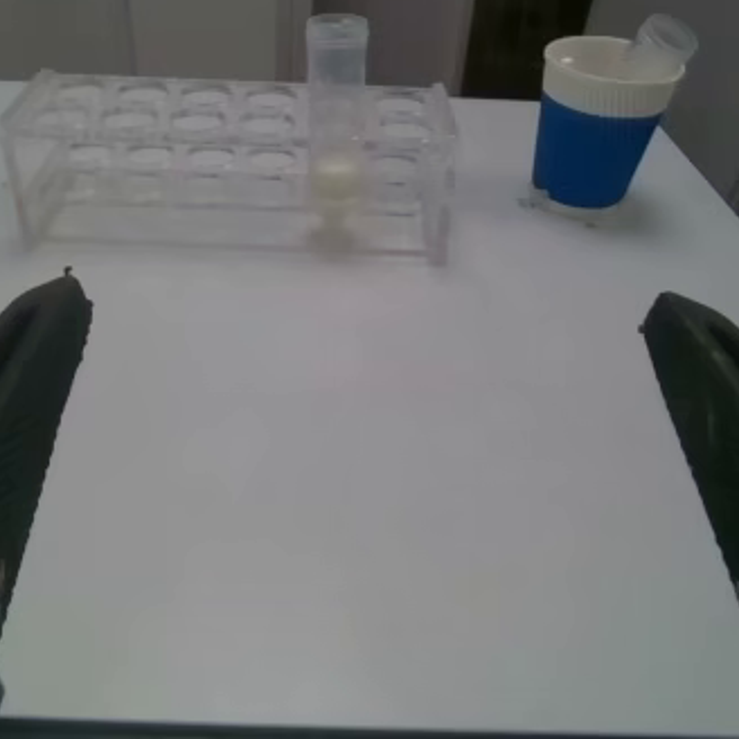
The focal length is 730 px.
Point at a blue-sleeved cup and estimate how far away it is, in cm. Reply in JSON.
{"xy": [609, 82], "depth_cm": 39.4}
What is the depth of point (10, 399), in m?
0.095
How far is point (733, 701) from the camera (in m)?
0.230
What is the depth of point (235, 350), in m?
0.352
